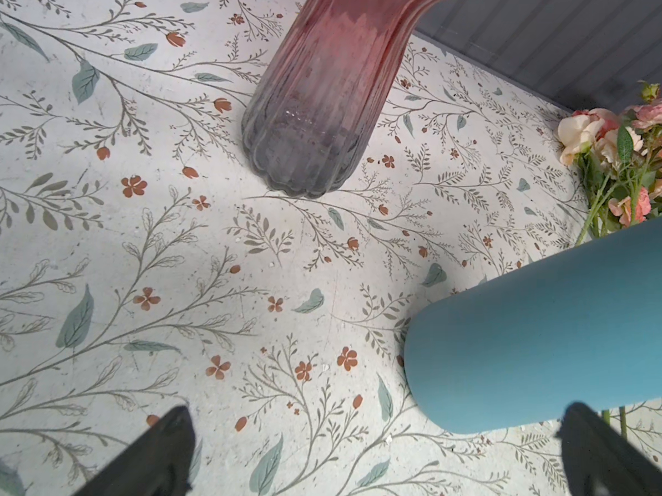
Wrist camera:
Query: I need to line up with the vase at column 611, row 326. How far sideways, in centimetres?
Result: 11.0 centimetres right.
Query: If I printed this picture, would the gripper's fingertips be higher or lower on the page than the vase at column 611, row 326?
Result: Lower.
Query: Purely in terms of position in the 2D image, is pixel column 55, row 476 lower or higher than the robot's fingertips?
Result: Lower.
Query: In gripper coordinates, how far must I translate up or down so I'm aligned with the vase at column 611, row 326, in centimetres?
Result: 3.6 centimetres down.
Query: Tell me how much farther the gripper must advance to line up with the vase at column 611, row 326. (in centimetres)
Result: Approximately 7.1 centimetres.
